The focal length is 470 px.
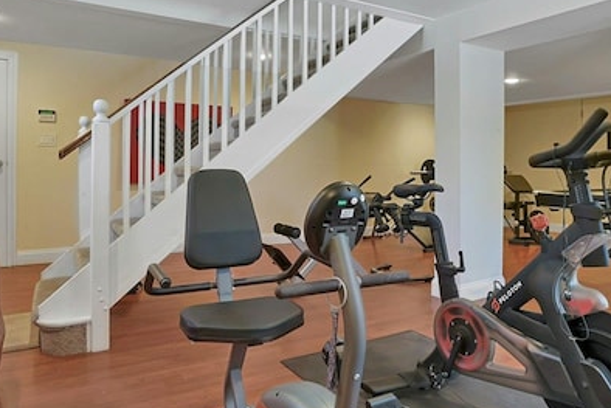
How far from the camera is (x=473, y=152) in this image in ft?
12.1

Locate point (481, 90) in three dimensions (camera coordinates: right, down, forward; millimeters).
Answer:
(1416, -910, 3715)

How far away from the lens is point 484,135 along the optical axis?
374 cm

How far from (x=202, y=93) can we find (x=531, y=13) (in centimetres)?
229

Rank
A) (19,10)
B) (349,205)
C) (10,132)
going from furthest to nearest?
(10,132), (19,10), (349,205)

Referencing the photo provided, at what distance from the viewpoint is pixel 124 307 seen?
12.1 ft

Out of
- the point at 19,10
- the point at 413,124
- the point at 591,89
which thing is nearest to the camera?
the point at 19,10

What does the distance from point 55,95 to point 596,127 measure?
5115mm

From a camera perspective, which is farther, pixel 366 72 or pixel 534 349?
pixel 366 72

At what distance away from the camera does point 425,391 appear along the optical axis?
7.46ft

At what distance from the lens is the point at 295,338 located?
3011 mm

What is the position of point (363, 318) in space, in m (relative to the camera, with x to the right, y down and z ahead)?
(0.14, 0.27, 1.15)

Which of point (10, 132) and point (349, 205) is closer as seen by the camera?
point (349, 205)

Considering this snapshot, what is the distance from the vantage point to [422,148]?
7.84m

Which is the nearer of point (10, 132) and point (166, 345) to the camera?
point (166, 345)

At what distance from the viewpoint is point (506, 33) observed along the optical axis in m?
3.29

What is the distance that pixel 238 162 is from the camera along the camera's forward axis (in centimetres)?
349

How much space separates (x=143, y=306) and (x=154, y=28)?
8.18ft

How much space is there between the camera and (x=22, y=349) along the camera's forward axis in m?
2.80

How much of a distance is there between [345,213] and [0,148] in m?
4.90

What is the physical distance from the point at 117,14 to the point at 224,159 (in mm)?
1692

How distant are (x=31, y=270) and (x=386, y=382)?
4009 mm

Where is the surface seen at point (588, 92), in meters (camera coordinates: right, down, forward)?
(4.12, -1.62, 6.66)
